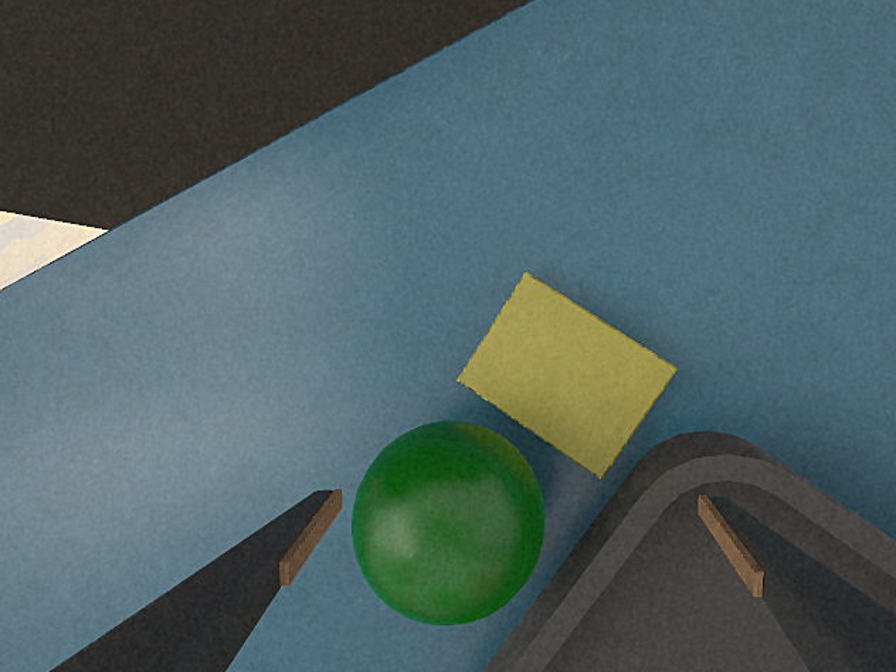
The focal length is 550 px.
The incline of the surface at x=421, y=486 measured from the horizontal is 37 deg.
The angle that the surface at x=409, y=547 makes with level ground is 9 deg.
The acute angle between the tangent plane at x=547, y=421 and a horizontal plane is 0 deg.
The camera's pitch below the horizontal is 74 deg.
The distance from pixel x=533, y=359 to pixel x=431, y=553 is 80 millimetres.
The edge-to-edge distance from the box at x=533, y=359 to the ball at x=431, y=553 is 10 millimetres.
